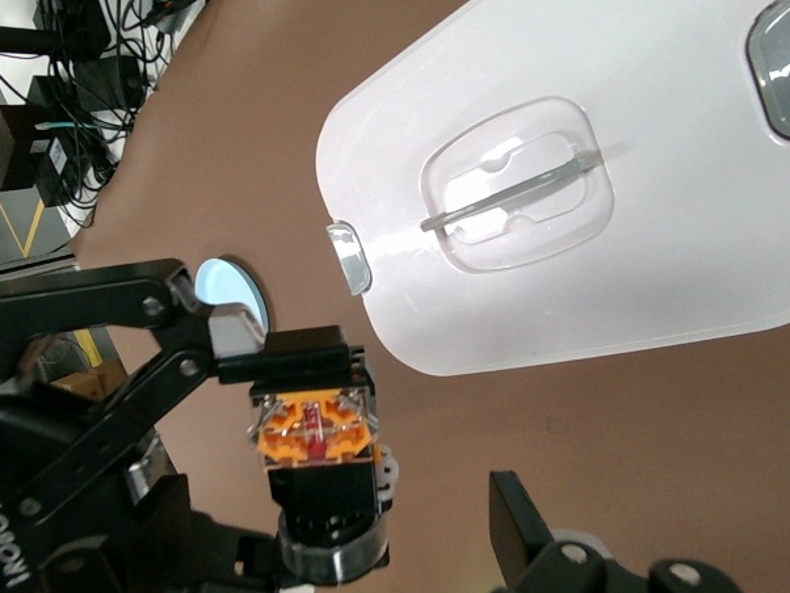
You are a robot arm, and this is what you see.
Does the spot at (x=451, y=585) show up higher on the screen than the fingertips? no
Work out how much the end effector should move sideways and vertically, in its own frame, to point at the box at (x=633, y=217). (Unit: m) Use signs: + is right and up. (+0.164, +0.091)
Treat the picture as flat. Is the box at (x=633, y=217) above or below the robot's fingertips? above
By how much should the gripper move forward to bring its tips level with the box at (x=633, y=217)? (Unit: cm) 14.0
